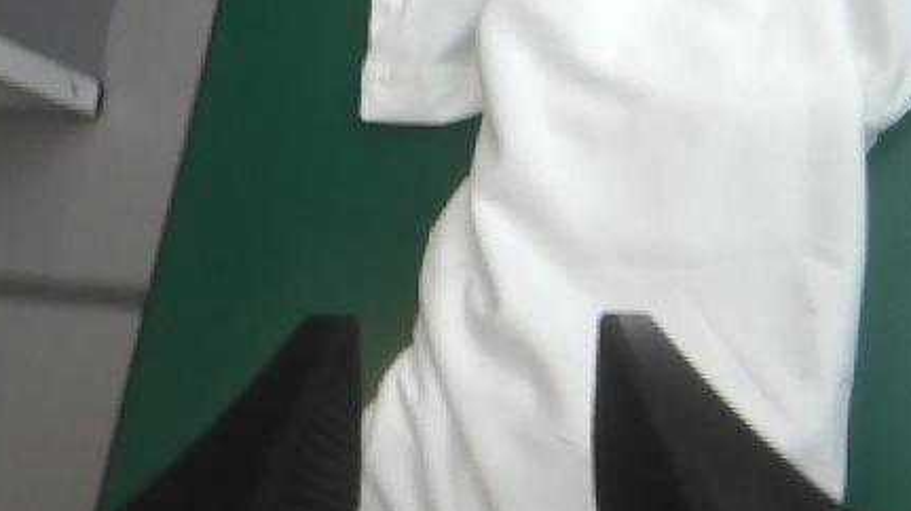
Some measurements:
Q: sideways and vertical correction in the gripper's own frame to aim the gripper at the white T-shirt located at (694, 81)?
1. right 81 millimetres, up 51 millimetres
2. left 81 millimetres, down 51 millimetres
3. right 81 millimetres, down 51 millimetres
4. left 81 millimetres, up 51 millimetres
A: 3
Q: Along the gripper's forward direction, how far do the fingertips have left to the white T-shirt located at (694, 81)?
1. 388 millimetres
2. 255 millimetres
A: 2
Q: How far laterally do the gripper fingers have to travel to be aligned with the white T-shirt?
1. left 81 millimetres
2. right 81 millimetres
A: 2
